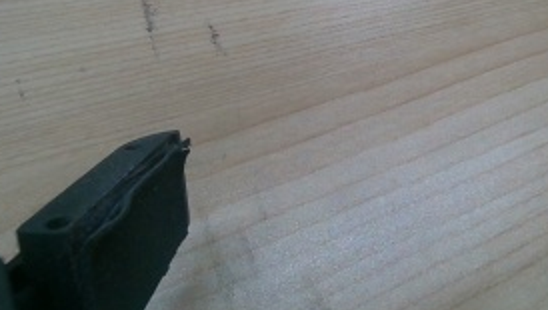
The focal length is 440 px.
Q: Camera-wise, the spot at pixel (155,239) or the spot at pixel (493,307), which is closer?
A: The spot at pixel (155,239) sits closer.
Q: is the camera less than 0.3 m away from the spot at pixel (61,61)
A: yes
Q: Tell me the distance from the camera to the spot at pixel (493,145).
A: Depth: 0.140 m.
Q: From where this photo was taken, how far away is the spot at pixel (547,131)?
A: Close to 0.142 m.
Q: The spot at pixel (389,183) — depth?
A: I'd say 0.133 m.
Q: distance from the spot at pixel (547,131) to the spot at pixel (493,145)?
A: Looks like 0.023 m.
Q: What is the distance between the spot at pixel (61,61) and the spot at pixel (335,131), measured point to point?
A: My estimate is 0.095 m.
